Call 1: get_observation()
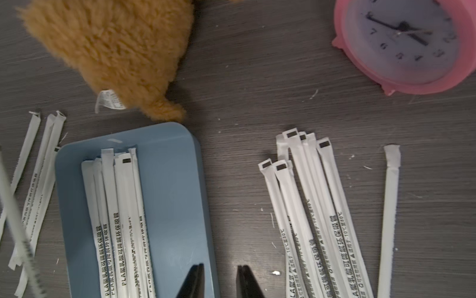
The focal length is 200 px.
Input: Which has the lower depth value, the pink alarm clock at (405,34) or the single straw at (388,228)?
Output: the pink alarm clock
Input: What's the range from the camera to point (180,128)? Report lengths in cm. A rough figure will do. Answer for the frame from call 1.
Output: 21 centimeters
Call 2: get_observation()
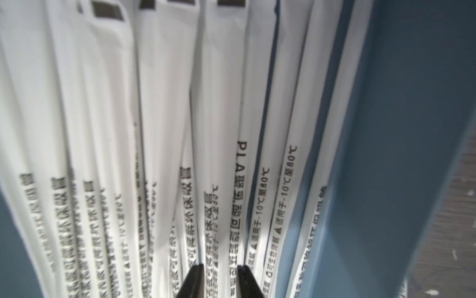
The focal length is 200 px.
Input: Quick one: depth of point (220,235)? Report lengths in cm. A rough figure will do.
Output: 10 centimeters
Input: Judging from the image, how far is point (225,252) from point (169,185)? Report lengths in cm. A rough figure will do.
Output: 4 centimeters
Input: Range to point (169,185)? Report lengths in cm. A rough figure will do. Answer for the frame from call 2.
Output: 9 centimeters
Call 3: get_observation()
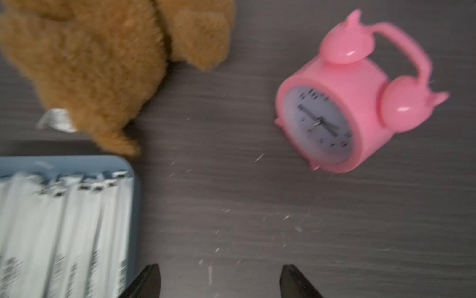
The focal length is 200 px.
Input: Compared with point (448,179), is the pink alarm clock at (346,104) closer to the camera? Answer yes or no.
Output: yes
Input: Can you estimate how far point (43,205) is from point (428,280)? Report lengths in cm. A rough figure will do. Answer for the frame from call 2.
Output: 22 centimeters
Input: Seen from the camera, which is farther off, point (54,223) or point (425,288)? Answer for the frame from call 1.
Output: point (54,223)
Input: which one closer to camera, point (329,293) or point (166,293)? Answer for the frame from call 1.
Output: point (329,293)
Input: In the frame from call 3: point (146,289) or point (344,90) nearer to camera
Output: point (146,289)
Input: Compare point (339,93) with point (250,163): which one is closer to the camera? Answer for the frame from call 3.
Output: point (339,93)
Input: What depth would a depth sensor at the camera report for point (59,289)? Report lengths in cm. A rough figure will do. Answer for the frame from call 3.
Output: 19 centimeters
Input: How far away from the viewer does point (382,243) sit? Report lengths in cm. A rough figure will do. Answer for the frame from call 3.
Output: 22 centimeters
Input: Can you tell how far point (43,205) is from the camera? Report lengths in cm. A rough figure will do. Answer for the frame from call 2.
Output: 9 centimeters
